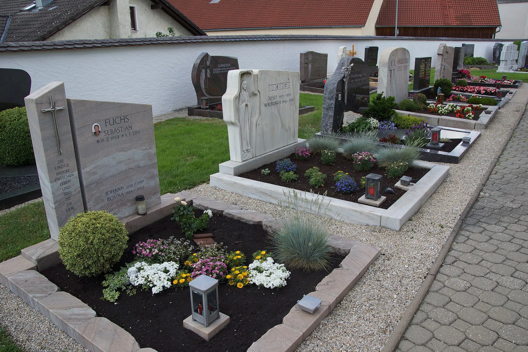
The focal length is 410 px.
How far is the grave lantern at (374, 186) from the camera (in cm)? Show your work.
Edge pixels: (375, 173), (373, 199)
Real span ≈ 37.0 cm
Apparent span = sqrt((375 - 373)^2 + (199 - 173)^2) = 26 px
Depth = focal length * real span / apparent span = 410 * 37.0 / 26 = 583.5 cm
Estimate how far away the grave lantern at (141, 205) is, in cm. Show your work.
Edge pixels: (139, 194), (142, 215)
Real span ≈ 26.1 cm
Apparent span = sqrt((142 - 139)^2 + (215 - 194)^2) = 21 px
Depth = focal length * real span / apparent span = 410 * 26.1 / 21 = 509.6 cm
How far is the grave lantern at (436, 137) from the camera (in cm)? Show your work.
Edge pixels: (435, 127), (435, 145)
Real span ≈ 37.2 cm
Apparent span = 145 - 127 = 18 px
Depth = focal length * real span / apparent span = 410 * 37.2 / 18 = 847.3 cm
